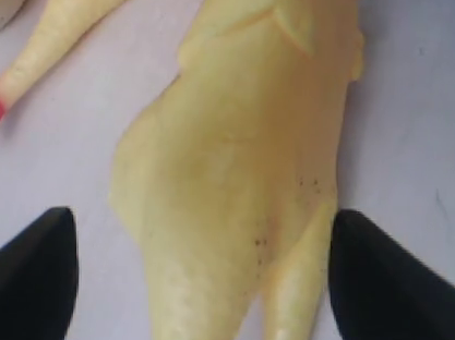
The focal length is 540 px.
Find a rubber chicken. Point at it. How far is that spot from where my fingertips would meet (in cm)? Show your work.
Where the fingertips would meet: pixel (206, 246), depth ≈ 12.0 cm
Rubber chicken: pixel (224, 192), depth ≈ 14.6 cm
Forward = object depth − fingertip depth = 14.6 − 12.0 = 2.6 cm
Right of the fingertips ≈ 0.5 cm
Down from the fingertips ≈ -0.8 cm
Straight-line distance = √(forward² + right² + down²) = √(2.6² + 0.5² + (-0.8)²) = 2.8 cm
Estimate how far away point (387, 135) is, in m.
0.214
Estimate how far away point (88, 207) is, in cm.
24.6
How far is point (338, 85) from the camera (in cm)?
18.0
